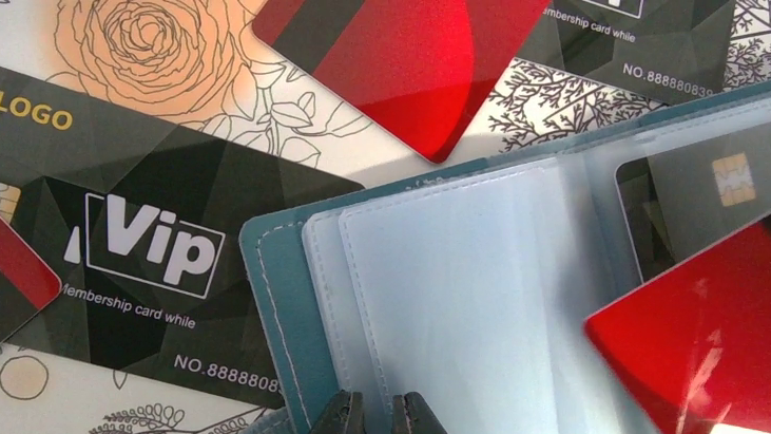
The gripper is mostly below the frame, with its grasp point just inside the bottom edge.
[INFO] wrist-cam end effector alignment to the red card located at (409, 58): 0.3 in right, then 2.7 in up
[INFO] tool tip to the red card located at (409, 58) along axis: 1.8 in
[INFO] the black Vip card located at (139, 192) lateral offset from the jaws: 2.0 in left
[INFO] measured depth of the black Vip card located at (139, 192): 3.8 in
